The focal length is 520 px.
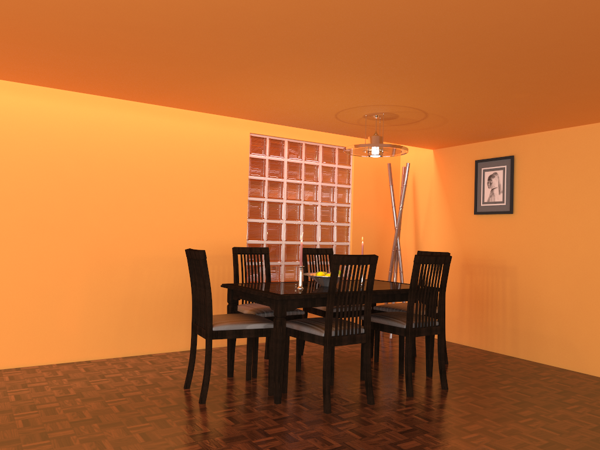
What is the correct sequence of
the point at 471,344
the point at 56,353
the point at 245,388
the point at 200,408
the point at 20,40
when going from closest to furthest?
the point at 20,40 → the point at 200,408 → the point at 245,388 → the point at 56,353 → the point at 471,344

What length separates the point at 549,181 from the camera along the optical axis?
382 cm

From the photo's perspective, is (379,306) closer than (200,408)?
No

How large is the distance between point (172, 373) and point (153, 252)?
0.93 meters

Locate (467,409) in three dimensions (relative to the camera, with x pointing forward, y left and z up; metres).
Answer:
(2.74, -0.88, -0.97)

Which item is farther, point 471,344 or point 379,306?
point 471,344

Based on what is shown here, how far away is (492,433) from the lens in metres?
2.41

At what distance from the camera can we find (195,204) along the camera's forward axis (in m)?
3.97

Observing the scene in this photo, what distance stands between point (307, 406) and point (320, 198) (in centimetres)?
225

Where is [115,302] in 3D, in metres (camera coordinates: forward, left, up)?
(3.64, 1.30, -0.54)

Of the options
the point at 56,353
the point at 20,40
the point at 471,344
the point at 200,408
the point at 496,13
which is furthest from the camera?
the point at 471,344

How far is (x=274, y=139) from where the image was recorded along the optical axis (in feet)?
14.3

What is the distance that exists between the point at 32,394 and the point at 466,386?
2.48 m

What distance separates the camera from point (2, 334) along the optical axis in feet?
10.7

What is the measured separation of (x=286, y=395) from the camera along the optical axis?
2895mm

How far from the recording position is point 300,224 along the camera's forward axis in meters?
4.50

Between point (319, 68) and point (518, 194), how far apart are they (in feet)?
7.33

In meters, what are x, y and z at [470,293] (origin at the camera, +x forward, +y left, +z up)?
(4.37, -1.44, -0.57)

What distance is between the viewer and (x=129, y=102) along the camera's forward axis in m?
3.70

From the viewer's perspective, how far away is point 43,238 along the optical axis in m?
3.39

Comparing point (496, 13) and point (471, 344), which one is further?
point (471, 344)

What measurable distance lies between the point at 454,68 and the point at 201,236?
228 centimetres

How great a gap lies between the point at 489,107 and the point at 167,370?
2.62 m
